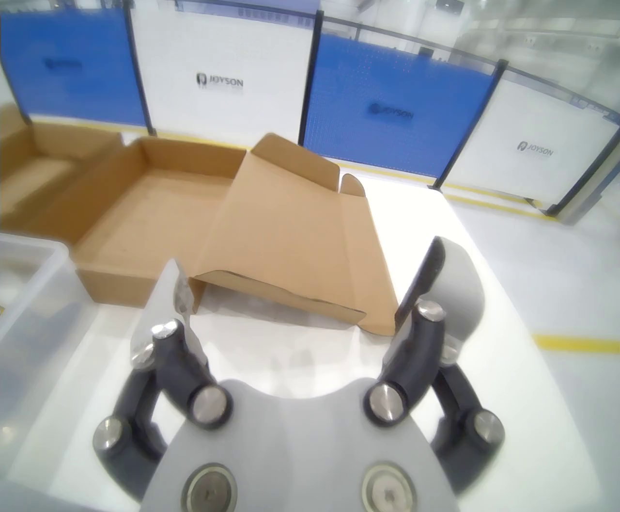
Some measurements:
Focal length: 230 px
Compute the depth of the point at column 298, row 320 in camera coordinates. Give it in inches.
It's about 11.5 inches away.
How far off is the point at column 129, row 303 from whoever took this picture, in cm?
It's roughly 27.1 centimeters from the lens.
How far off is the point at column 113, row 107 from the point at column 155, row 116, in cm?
About 42.4 centimeters.
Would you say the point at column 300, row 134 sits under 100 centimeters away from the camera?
no
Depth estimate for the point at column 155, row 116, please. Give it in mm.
The point at column 155, row 116 sits about 2180 millimeters away.
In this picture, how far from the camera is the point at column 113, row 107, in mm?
Roughly 2145 millimeters from the viewpoint.
